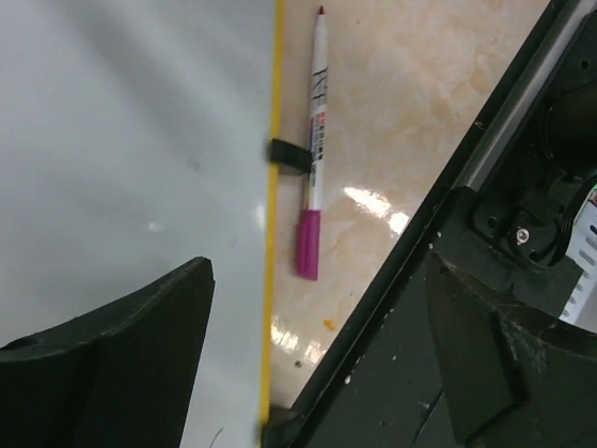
The estimated depth of the magenta cap located at [309, 245] from the camera is 25.3 centimetres.
The camera sees the black clip located at [288, 155] at a depth of 22.5 centimetres.
Measured from the camera, the marker located at [317, 157] sits behind the spot at pixel [41, 121] by 10.6 centimetres.
From the lens, the spot at pixel [101, 325] is about 8.6 centimetres away.
In this image, the depth of the spot at pixel [178, 428] is roughly 11.8 centimetres.
Along the camera's viewing axis, the spot at pixel [22, 236] is 14.7 centimetres out.
The photo places the spot at pixel [176, 261] at a depth of 18.9 centimetres.
Measured point to point, the marker located at [317, 157] and the black clip located at [288, 155] are 3.5 centimetres apart.
